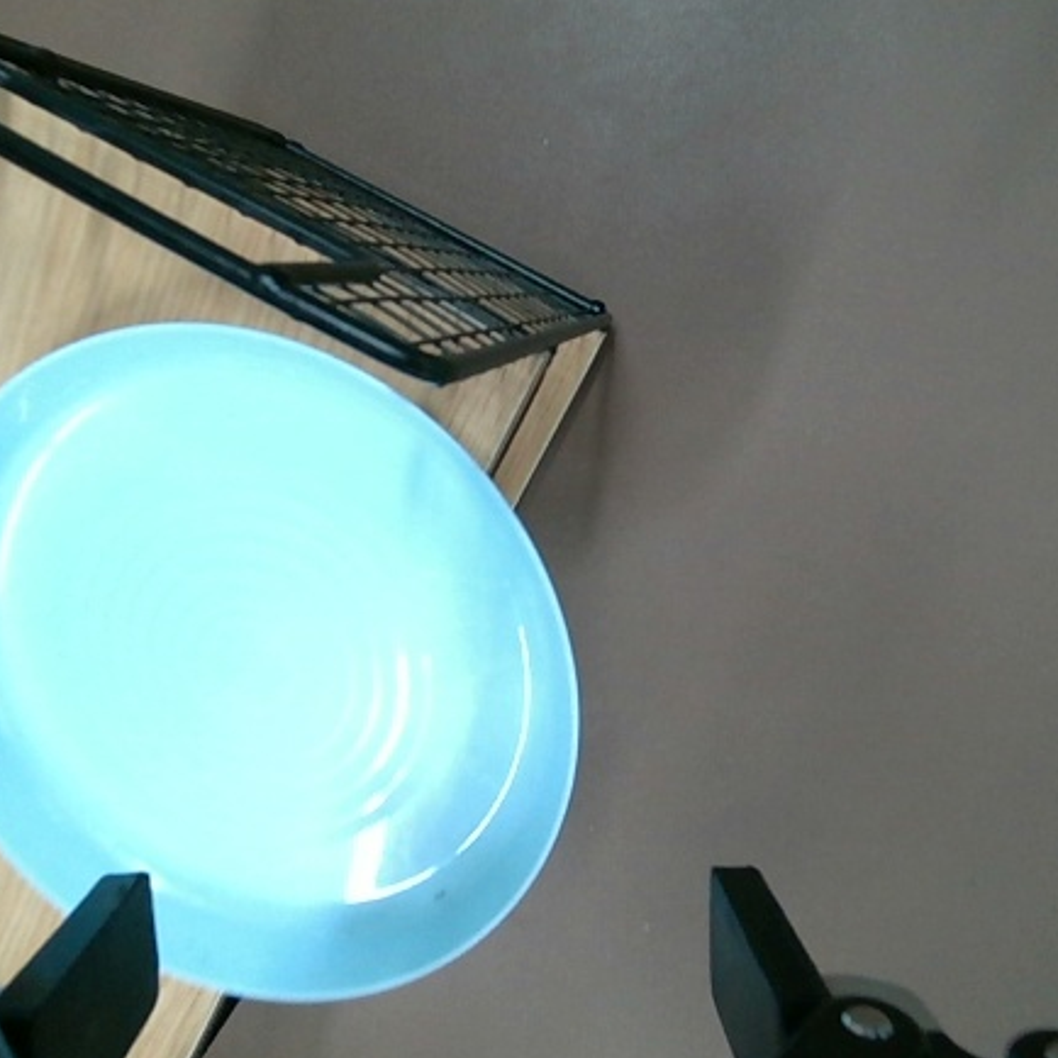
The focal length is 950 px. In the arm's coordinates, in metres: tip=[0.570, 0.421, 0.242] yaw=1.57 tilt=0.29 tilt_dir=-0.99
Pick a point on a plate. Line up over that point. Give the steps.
Plate: pixel (242, 649)
Spot straight below the gripper: (522, 703)
Error right in the picture ≈ -0.077 m
Error up in the picture ≈ 0.006 m
Picture right, in the arm's axes = (cos(yaw), sin(yaw)) = (cos(1.57), sin(1.57)) = (0.001, 1.000)
Picture up, in the arm's axes = (-sin(yaw), cos(yaw)) = (-1.000, 0.001)
Move = error right * picture right + error up * picture up = -0.077 * (0.001, 1.000) + 0.006 * (-1.000, 0.001) = (-0.006, -0.077) m
Target = tip + move = (0.570, 0.421) + (-0.006, -0.077) = (0.564, 0.344) m
Length of the move = sqrt((-0.006)^2 + (-0.077)^2) = 0.077 m
Lined up before moving (within 0.02 m)? 0.077 >= 0.02, so no
